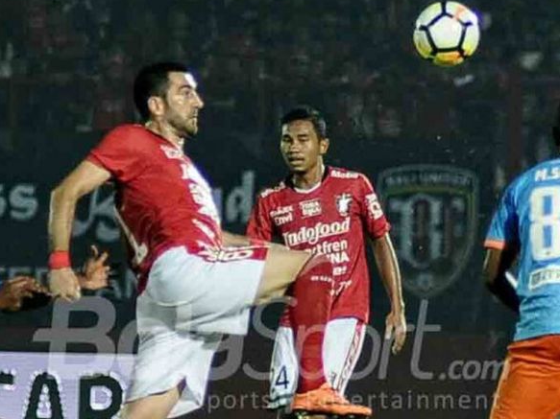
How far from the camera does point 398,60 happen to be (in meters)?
21.7

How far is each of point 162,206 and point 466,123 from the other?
7110 mm

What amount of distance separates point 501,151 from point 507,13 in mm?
804

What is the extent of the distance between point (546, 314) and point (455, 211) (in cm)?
788

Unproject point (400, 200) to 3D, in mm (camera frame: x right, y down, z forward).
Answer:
(691, -50, 21764)

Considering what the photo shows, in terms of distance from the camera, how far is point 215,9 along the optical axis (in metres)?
21.7

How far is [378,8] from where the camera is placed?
2167 centimetres

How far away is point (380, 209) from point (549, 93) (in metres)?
2.13

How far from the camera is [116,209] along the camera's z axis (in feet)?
49.6

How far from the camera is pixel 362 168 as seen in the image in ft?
71.2

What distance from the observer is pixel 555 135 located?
14.3m

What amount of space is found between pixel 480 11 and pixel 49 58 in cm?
250

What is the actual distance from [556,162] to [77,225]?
7.86 metres

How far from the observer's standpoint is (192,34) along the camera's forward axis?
2169 centimetres

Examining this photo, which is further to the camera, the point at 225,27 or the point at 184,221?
the point at 225,27

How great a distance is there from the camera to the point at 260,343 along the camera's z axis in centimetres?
2155

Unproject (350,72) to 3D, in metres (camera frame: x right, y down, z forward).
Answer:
(0.40, -0.79, 21.67)

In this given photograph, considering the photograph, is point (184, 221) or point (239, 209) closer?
point (184, 221)

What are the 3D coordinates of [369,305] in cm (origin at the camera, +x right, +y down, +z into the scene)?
(50, 54, 2130)

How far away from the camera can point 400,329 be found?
19.0 metres

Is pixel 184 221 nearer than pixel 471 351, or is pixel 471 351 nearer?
pixel 184 221
